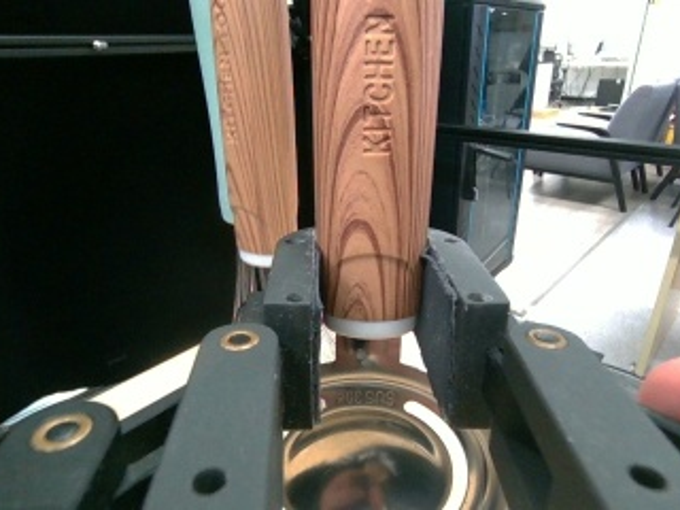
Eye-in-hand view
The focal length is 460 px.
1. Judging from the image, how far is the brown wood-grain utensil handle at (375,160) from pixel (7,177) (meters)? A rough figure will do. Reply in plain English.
They're about 1.07 meters apart.
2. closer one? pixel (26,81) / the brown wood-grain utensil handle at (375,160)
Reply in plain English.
The brown wood-grain utensil handle at (375,160) is the nearer one.
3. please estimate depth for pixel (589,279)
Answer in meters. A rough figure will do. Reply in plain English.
Maybe 2.00 meters.
